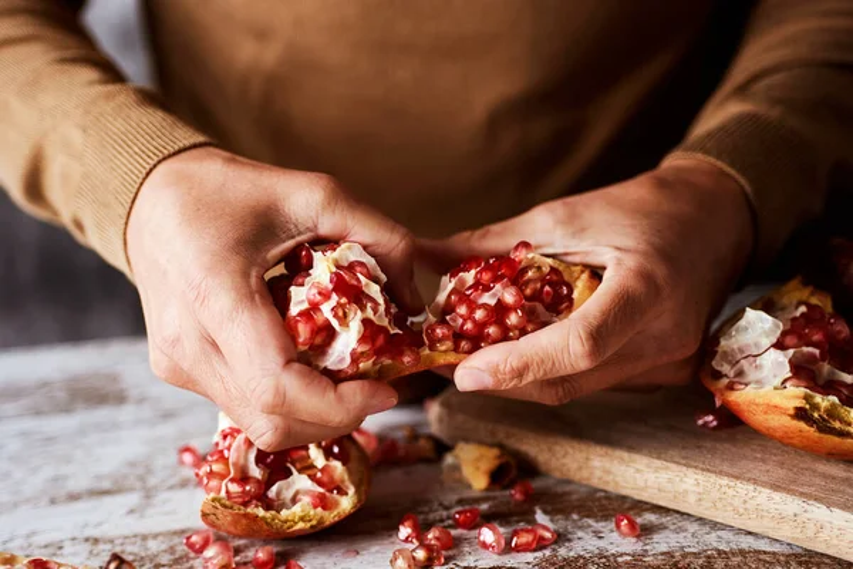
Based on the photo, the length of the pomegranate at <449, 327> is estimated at 12 centimetres.
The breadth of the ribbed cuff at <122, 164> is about 7 centimetres.
